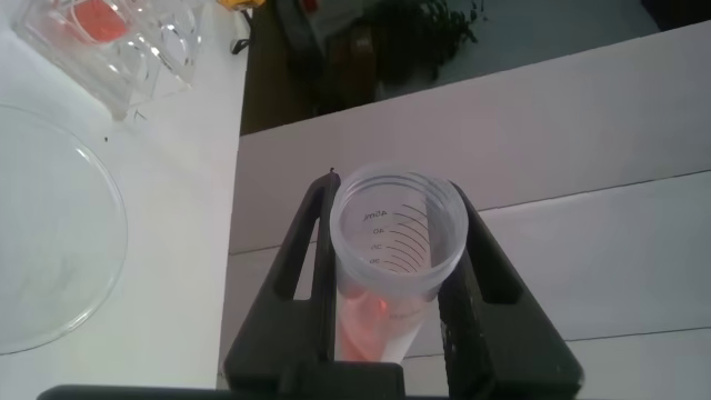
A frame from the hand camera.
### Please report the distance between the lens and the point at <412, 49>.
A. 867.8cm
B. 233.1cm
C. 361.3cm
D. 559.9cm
C

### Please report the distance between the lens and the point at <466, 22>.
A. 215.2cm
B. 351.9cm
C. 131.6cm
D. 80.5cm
B

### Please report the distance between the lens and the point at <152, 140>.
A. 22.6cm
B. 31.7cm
B

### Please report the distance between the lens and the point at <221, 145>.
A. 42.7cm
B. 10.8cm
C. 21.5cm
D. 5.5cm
A

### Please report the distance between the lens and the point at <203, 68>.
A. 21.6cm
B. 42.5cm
B

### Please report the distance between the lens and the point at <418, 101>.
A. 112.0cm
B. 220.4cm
A

